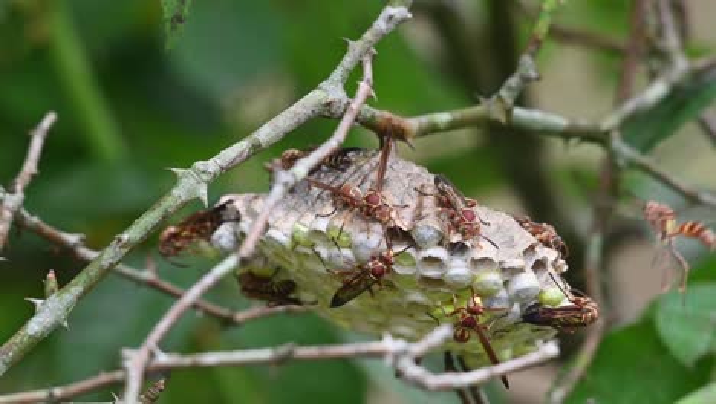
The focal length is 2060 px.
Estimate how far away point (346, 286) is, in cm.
41.1
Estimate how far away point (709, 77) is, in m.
0.554
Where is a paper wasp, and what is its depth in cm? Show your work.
Pixel: (473, 325)
Opposite edges: (453, 296), (505, 387)
Apparent span = sqrt((505 - 453)^2 + (387 - 296)^2) = 105 px
Physical span: about 2.1 cm
Depth = focal length * physical span / apparent span = 2060 * 2.1 / 105 = 41.2 cm
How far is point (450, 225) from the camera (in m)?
0.416
